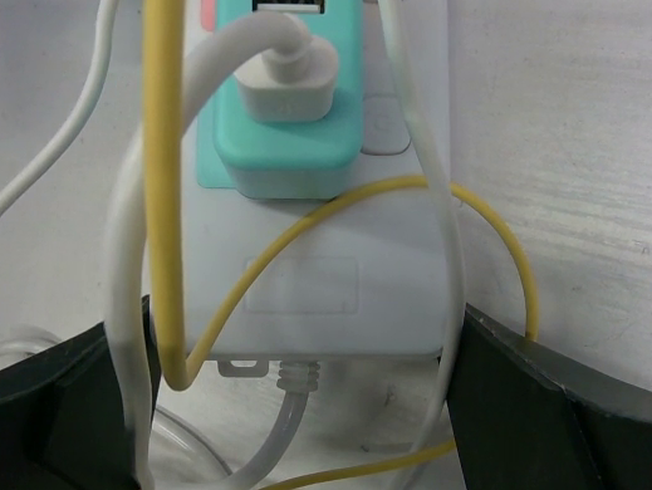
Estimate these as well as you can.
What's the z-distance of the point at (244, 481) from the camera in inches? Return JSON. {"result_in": 6.5}
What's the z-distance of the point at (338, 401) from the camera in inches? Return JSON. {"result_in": 6.5}
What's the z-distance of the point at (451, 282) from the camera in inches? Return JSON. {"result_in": 4.7}
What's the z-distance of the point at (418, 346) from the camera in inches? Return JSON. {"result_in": 4.6}
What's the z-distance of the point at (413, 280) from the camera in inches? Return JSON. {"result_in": 4.6}
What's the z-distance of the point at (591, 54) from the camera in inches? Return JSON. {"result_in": 5.5}
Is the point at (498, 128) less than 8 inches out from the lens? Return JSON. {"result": true}
